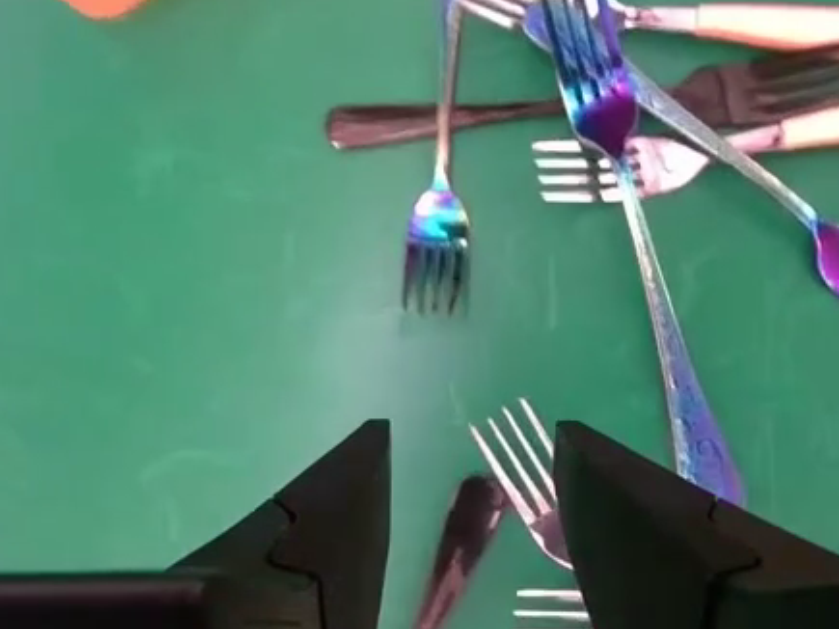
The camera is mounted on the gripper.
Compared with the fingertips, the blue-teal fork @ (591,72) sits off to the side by 6 centimeters right.
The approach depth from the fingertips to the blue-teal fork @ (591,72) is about 16 centimeters.
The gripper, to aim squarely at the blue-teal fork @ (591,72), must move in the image up.
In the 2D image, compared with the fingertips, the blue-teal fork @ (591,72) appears higher.
